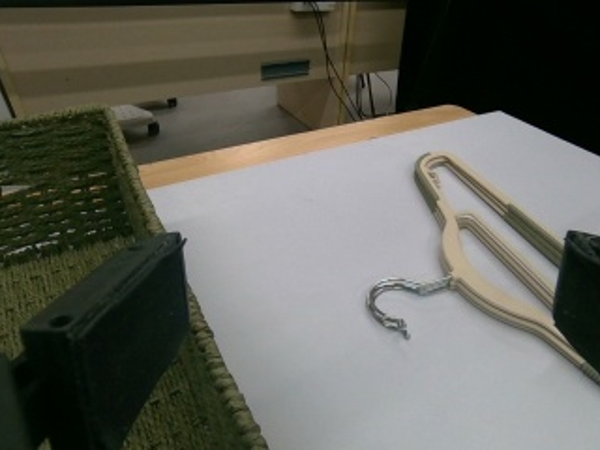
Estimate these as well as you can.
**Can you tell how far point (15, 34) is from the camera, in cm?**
115.9 centimetres

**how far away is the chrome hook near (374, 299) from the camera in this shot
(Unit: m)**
0.331 metres

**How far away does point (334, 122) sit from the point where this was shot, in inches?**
72.6 inches

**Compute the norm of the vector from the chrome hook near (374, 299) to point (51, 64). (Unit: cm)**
130.6 centimetres

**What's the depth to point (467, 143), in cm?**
57.7 centimetres

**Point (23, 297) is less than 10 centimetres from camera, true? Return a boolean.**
false

